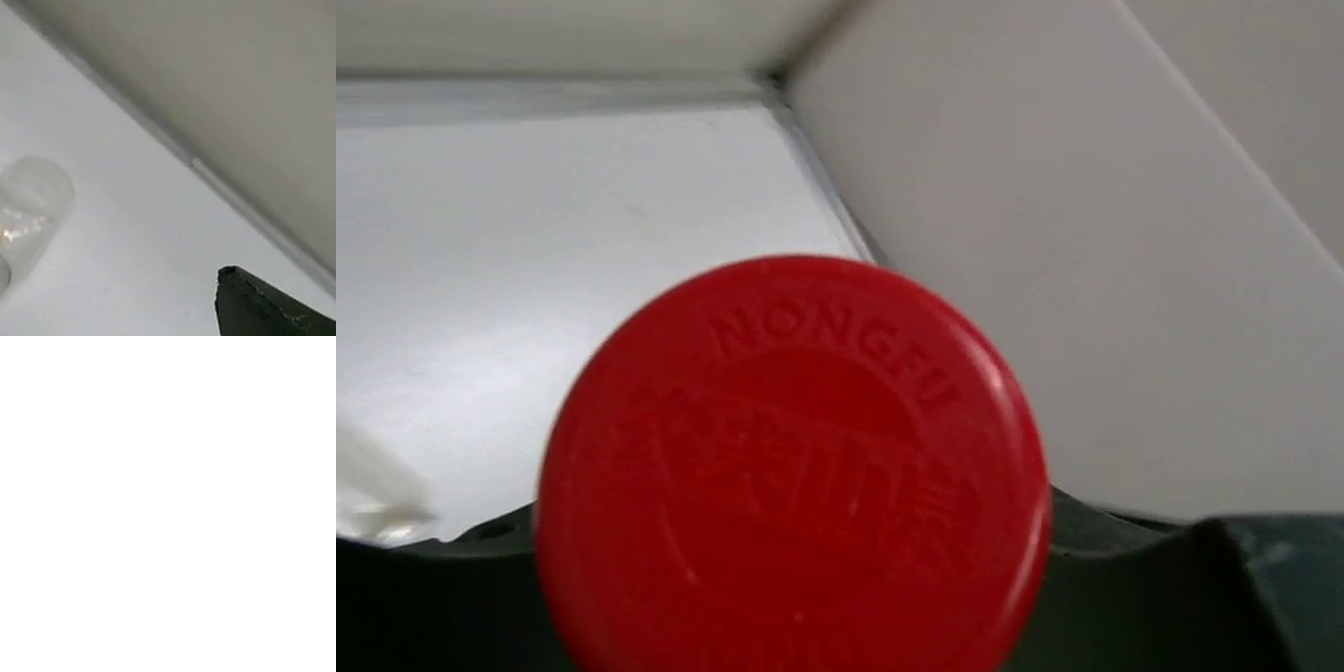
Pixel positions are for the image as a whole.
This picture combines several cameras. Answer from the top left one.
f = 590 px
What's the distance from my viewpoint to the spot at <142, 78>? Roughly 76.1 cm from the viewpoint.
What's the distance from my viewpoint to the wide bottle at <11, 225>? Roughly 44.1 cm from the viewpoint.
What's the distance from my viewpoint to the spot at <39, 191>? Roughly 49.4 cm from the viewpoint.
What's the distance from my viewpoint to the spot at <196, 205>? Roughly 64.8 cm from the viewpoint.
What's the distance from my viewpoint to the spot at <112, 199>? Roughly 59.5 cm from the viewpoint.
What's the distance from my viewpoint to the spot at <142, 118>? Roughly 72.5 cm from the viewpoint.
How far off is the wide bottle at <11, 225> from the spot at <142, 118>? ~31.5 cm
